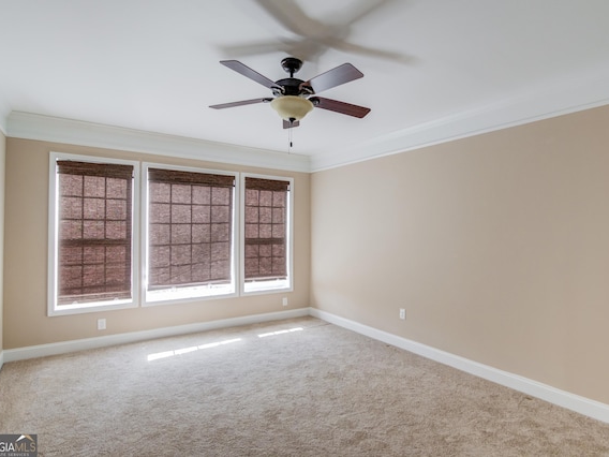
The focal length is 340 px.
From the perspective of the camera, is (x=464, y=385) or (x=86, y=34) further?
(x=464, y=385)

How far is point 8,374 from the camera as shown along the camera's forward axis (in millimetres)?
3368

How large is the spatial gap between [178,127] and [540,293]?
4.13 metres

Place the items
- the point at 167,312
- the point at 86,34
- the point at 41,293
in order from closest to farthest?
the point at 86,34 < the point at 41,293 < the point at 167,312

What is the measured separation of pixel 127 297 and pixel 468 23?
14.7 feet

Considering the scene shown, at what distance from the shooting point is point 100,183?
4.20 m

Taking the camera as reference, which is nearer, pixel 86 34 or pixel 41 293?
pixel 86 34

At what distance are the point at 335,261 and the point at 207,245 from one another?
1.89m

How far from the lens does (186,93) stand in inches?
123

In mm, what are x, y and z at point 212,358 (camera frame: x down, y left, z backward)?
(1427, 1000, -3793)

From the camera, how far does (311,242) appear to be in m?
5.78

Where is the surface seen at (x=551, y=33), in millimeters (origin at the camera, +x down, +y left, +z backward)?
(-1200, -1526, -2089)

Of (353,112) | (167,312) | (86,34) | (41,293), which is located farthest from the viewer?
(167,312)

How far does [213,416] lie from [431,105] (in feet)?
10.9

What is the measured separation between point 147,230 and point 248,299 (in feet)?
5.71

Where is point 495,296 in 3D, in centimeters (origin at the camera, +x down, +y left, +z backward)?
(65, -182, -323)

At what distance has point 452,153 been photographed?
361 centimetres

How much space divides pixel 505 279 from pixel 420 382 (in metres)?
1.24

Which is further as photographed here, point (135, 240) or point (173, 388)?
point (135, 240)

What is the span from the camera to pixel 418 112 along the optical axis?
138 inches

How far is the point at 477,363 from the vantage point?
335cm

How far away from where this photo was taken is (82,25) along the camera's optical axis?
6.93ft

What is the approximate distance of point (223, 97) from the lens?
3.17m
